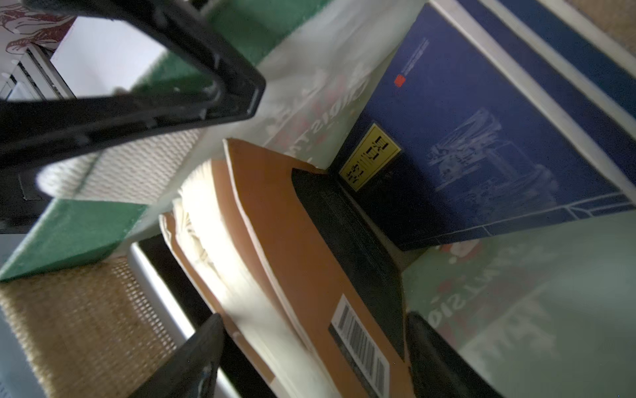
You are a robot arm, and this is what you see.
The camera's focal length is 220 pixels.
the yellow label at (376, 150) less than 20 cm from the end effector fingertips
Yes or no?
Yes.
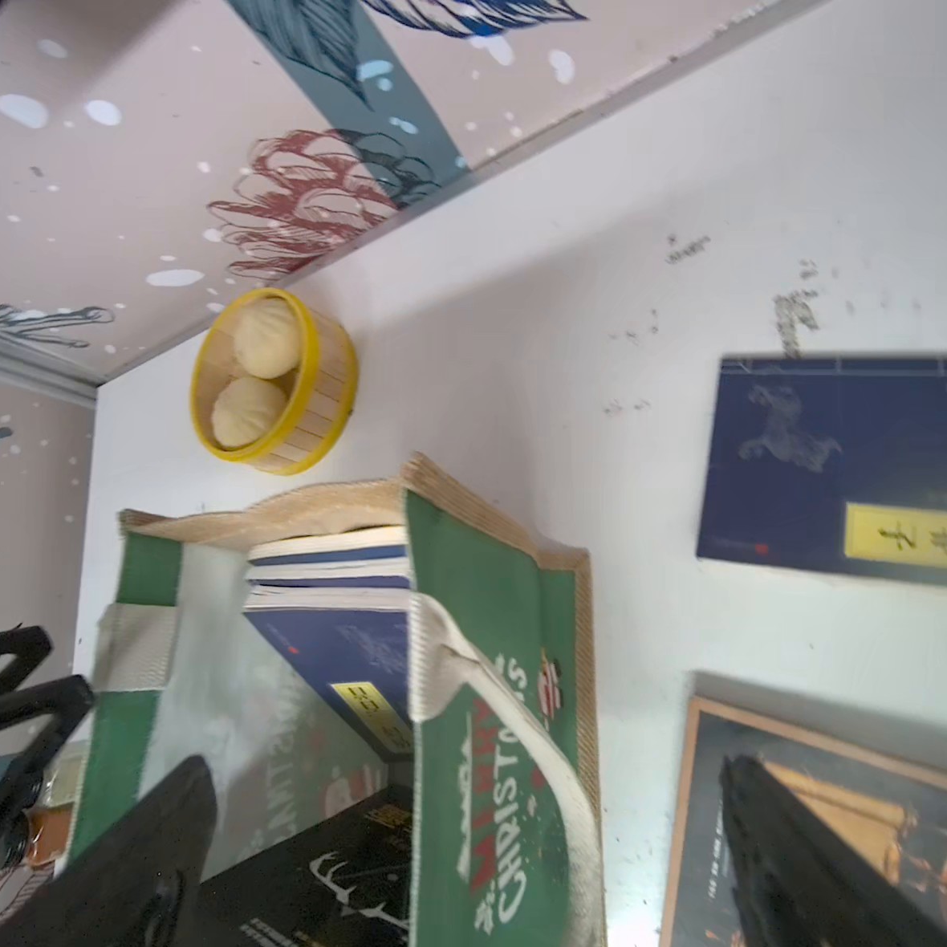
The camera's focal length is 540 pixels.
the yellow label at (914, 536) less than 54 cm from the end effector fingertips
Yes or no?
Yes.
